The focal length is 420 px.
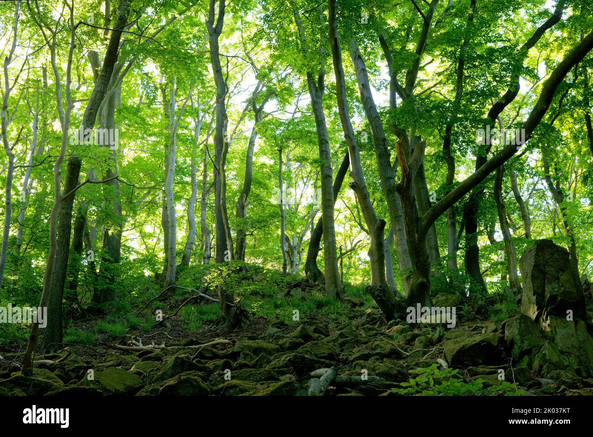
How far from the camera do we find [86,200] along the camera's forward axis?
432 inches

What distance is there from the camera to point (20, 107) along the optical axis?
45.1ft

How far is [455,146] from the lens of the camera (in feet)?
34.9

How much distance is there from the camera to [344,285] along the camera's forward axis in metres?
13.4

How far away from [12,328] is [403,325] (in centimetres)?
673

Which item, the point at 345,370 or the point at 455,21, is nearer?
the point at 345,370

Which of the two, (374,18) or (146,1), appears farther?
(374,18)

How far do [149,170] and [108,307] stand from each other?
832 cm

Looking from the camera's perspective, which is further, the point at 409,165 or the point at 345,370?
the point at 409,165

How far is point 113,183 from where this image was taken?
13.3 meters

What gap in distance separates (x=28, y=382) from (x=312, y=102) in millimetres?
9728

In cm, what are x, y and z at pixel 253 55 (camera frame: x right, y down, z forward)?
(-187, -712, 1836)

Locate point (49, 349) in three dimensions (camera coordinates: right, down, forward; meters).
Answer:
(-3.78, 2.00, 6.39)

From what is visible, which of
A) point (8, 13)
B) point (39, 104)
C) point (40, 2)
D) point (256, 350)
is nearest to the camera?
point (256, 350)

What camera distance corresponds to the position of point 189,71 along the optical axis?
10344mm

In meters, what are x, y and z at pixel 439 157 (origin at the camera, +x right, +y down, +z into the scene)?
(3.59, -1.54, 10.53)

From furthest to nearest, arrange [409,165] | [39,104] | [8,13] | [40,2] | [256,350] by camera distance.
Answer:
[39,104] > [8,13] > [40,2] > [409,165] > [256,350]

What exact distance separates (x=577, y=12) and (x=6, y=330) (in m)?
15.4

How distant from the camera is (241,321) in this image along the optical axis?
8.43 m

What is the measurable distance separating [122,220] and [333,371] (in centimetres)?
934

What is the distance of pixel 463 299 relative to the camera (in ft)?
30.1

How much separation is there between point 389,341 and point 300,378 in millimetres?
2280

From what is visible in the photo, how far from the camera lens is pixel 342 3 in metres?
8.89
